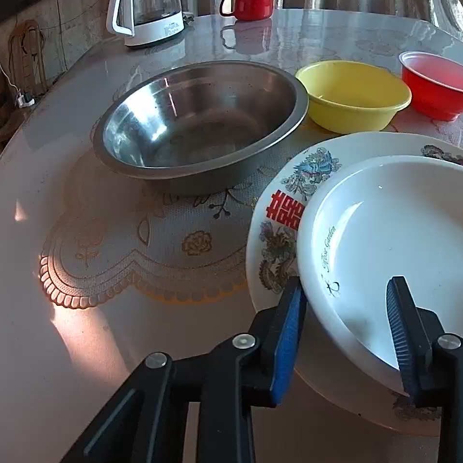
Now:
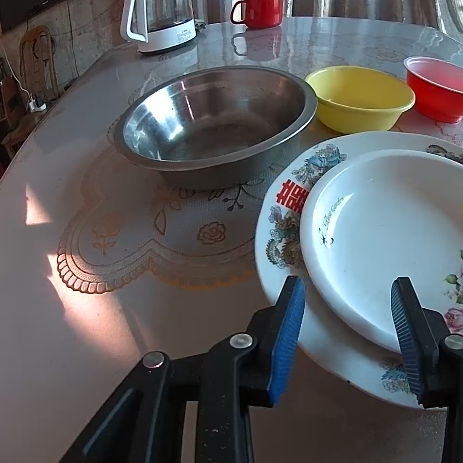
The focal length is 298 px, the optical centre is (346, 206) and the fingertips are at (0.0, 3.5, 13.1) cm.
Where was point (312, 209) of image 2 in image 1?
[310, 224]
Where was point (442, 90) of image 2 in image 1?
[440, 88]
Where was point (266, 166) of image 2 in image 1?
[255, 169]
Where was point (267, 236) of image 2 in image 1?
[259, 257]
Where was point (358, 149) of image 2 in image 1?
[354, 153]
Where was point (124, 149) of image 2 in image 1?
[103, 154]
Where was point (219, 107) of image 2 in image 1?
[205, 104]
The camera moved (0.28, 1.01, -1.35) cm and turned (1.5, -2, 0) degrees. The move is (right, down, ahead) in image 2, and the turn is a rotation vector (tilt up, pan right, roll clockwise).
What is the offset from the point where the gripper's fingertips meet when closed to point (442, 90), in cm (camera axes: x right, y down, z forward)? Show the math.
Same point in image 1: (440, 88)
Lens distortion: too large to triangulate
Depth ~ 29.6 cm
Right of the camera ~ 10.5 cm
Down from the camera ~ -12.6 cm
Offset = (right, down, depth) - fingertips = (10.5, -12.6, 29.6) - (0.0, 3.5, 13.1) = (10.5, -16.1, 16.5) cm
Between the fingers? no
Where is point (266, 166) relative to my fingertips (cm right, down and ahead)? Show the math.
Same point in image 1: (255, 169)
Lens distortion: small
With the camera's turn undone = (255, 169) rotated by (-1.5, 2, 0) degrees = (267, 177)
Shift in y = 177 - 166 = 11 px
Pixels from centre = 177 - 206 = -29 px
Depth = (focal length * move down - pixels from centre * move ahead) / shift = (298 * 1.01 - (-29) * (-1.35)) / 11 = (300.98 - 39.15) / 11 = 261.83 / 11 = 23.8 cm
Right of the camera ~ -6.6 cm
Down from the camera ~ -3.2 cm
Offset = (right, down, depth) - fingertips = (-6.6, -3.2, 23.8) - (0.0, 3.5, 13.1) = (-6.6, -6.7, 10.7) cm
Between the fingers? no
